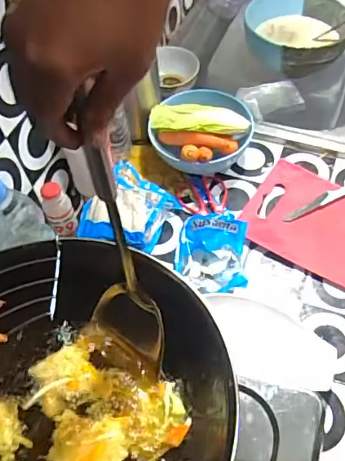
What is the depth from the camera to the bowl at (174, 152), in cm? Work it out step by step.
Edge pixels: (147, 132), (253, 132)
Actual size parallel to the image plane ≈ 18.4 cm
Size in pixels = 253 − 147 = 106 px
Focal length ≈ 460 px
Depth = focal length × actual size ÷ size in pixels = 460 × 18.4 ÷ 106 = 79.8 cm
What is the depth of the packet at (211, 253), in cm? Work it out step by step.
Edge pixels: (210, 213), (210, 293)
Actual size parallel to the image plane ≈ 11.9 cm
Size in pixels = 293 − 213 = 80 px
Depth = focal length × actual size ÷ size in pixels = 460 × 11.9 ÷ 80 = 68.4 cm
